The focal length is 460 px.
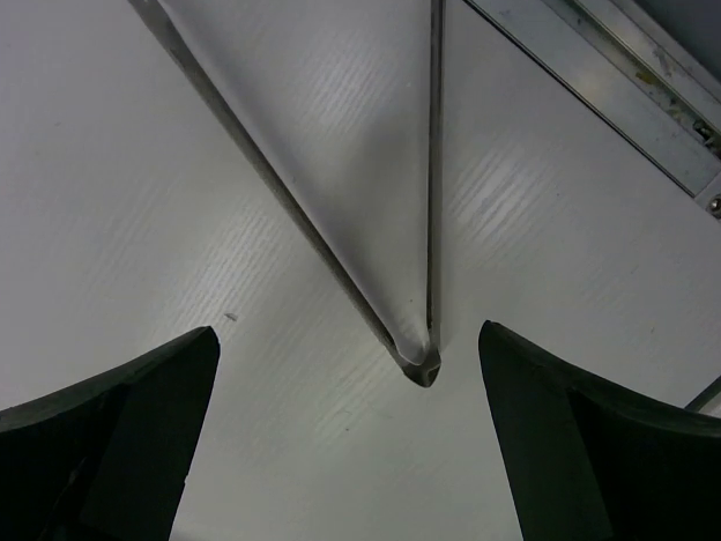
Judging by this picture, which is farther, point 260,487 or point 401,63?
point 260,487

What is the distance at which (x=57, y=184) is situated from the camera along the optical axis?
234 mm

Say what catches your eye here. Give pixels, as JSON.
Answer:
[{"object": "wire stand", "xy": [432, 168]}]

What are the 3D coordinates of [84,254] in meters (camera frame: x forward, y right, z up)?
(0.245, -0.148, 0.008)

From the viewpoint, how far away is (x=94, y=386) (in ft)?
0.31

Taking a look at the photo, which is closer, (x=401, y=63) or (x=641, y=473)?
(x=641, y=473)

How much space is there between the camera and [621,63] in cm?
21.0

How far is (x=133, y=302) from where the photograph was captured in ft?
0.83

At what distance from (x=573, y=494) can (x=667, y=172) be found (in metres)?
0.20

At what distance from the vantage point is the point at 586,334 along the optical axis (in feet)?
0.82

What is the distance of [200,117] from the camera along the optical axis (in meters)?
0.22

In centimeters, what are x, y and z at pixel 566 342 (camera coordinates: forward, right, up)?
(25.1, 11.5, -4.0)

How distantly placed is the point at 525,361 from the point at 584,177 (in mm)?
153

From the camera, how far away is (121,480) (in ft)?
0.30

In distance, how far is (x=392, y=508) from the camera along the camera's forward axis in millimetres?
288

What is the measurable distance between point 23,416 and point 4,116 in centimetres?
21.3

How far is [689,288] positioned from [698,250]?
2.1 cm

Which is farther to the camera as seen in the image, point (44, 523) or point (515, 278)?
point (515, 278)
